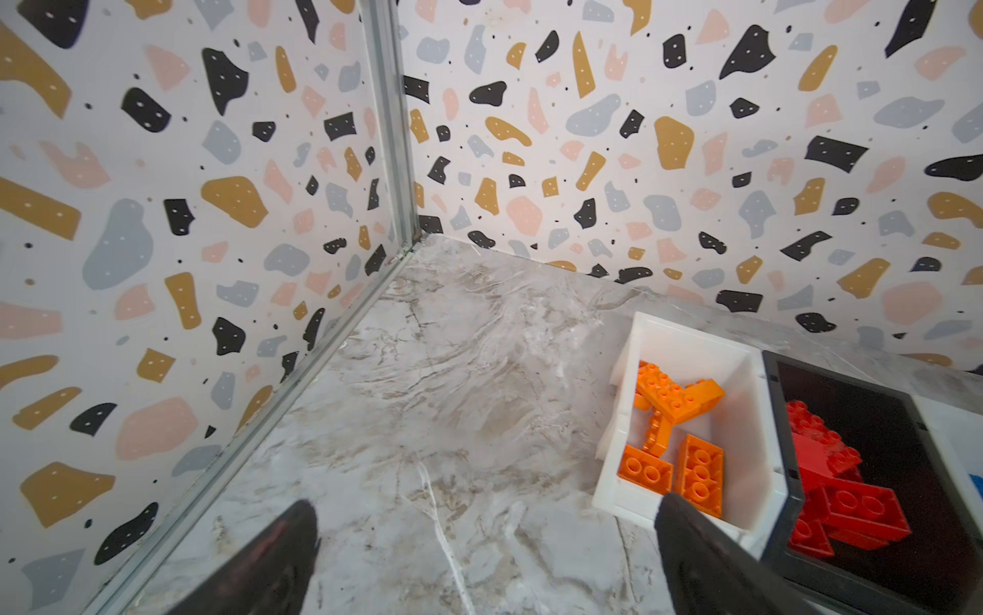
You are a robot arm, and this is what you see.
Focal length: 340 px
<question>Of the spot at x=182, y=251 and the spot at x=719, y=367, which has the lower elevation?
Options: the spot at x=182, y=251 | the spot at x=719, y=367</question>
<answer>the spot at x=719, y=367</answer>
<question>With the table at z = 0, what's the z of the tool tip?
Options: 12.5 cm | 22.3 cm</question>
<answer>22.3 cm</answer>
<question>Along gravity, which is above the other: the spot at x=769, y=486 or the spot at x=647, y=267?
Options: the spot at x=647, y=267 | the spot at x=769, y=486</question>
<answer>the spot at x=769, y=486</answer>
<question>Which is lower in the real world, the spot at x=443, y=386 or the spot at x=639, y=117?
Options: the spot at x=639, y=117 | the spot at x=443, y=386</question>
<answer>the spot at x=443, y=386</answer>
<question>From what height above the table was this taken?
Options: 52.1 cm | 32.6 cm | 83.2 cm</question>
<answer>32.6 cm</answer>
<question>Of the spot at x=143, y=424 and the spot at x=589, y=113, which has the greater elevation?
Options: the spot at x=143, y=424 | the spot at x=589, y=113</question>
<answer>the spot at x=589, y=113</answer>
